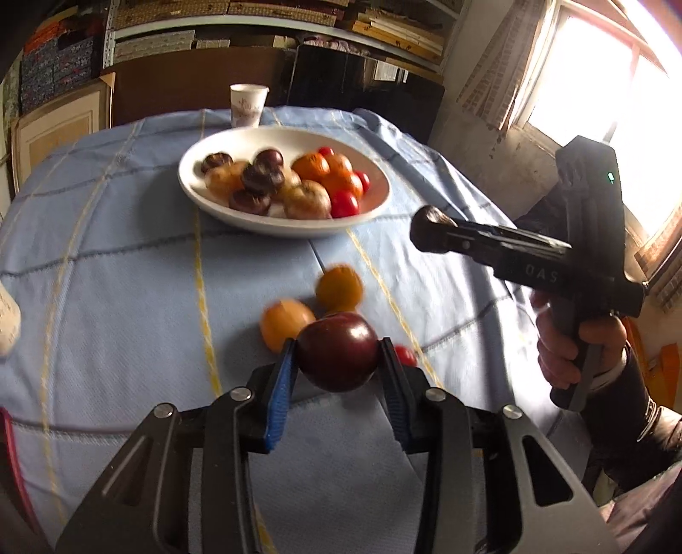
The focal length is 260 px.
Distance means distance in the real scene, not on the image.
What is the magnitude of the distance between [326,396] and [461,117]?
177.7 cm

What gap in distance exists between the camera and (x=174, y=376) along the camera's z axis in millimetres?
141

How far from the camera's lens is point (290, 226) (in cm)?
20.9

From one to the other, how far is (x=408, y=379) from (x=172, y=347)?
15.6cm

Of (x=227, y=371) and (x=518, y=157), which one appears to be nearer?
(x=227, y=371)

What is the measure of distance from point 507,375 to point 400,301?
0.127 meters

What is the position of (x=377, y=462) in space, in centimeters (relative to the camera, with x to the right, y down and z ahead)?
(2.6, 11.7, 13.8)

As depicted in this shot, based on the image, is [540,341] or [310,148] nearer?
[540,341]

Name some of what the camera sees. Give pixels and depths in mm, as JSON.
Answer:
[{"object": "dark red plum", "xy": [339, 357], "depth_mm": 104}]

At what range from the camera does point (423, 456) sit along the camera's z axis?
0.471ft

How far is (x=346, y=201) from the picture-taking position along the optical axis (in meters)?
0.249

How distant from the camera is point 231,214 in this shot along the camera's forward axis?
20.1cm

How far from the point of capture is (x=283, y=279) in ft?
0.715

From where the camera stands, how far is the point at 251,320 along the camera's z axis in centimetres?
18.5

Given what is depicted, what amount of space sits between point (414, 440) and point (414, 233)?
0.151 meters

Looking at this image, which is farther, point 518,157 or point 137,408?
point 518,157

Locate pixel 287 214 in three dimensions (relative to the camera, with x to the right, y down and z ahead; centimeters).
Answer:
(-4.6, -6.1, 23.5)

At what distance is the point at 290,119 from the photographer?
490 mm
